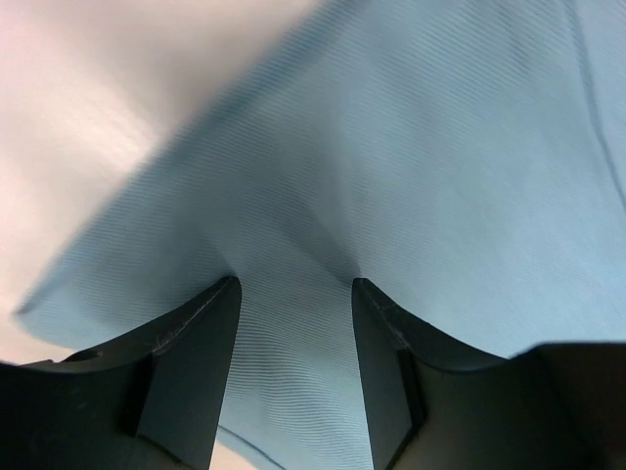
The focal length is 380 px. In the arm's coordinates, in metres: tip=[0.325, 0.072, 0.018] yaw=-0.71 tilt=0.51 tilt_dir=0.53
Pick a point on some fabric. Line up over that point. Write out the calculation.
Fabric: pixel (424, 147)
Going straight down, the gripper lands at: (292, 276)
Error right in the picture ≈ 0.050 m
Error up in the picture ≈ 0.051 m
Picture right, in the arm's axes = (cos(yaw), sin(yaw)) = (cos(-0.71), sin(-0.71)) = (0.758, -0.652)
Picture up, in the arm's axes = (-sin(yaw), cos(yaw)) = (0.652, 0.758)
Move = error right × picture right + error up × picture up = 0.050 × (0.758, -0.652) + 0.051 × (0.652, 0.758) = (0.071, 0.006) m
Target = tip + move = (0.325, 0.072) + (0.071, 0.006) = (0.396, 0.078) m
Length of the move = √(0.071² + 0.006²) = 0.071 m
Already lined up (within 0.02 m)? 0.071 ≥ 0.02, so no
